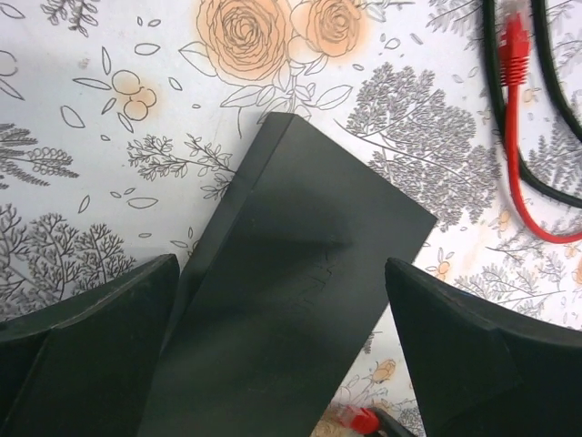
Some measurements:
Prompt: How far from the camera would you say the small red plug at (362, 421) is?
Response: About 22.2 cm from the camera.

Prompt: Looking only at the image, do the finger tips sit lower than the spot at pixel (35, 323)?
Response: No.

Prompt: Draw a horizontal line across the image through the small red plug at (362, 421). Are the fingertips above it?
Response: Yes.

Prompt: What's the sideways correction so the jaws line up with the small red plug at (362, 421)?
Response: For the small red plug at (362, 421): 5.1 cm right.

